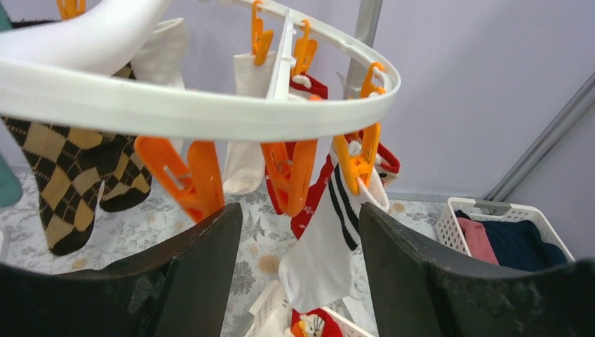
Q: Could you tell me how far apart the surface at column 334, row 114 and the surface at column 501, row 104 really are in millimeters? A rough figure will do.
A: about 598 mm
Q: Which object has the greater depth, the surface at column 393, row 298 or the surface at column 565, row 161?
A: the surface at column 565, row 161
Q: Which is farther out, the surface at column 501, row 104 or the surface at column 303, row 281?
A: the surface at column 501, row 104
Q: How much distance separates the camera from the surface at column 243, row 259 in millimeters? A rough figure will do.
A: about 556 mm
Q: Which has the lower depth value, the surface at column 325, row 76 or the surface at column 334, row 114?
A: the surface at column 334, row 114
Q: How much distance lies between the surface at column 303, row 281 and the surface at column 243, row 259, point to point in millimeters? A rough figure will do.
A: about 229 mm
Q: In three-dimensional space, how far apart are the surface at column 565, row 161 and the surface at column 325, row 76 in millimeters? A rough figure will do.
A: about 519 mm
